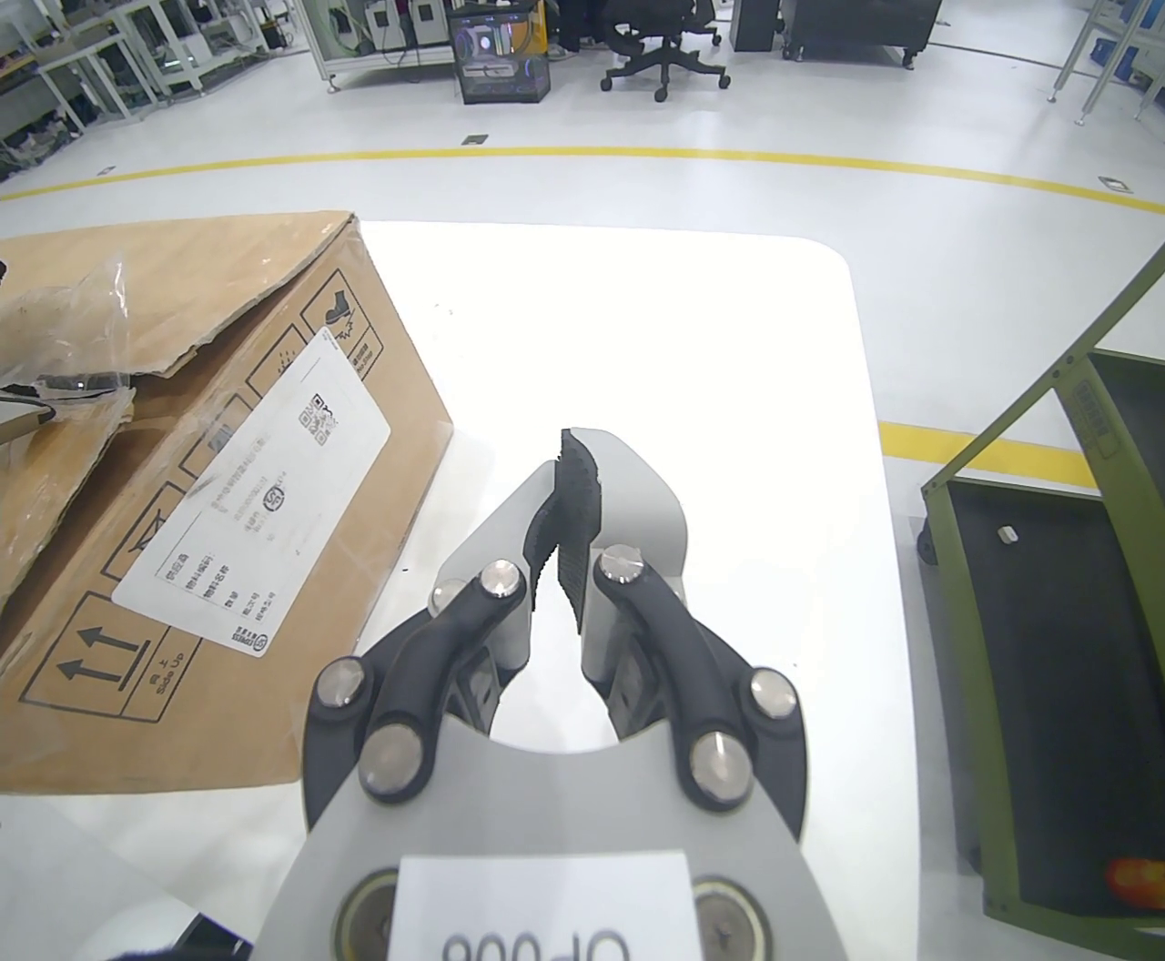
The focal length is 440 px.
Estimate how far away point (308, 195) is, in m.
1.93
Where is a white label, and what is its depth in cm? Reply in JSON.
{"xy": [257, 511], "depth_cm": 17.3}
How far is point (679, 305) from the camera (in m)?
0.39
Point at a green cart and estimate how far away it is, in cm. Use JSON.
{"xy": [1028, 636], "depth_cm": 64.0}
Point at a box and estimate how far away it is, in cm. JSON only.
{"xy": [209, 511], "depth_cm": 15.3}
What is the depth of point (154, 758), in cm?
13.7
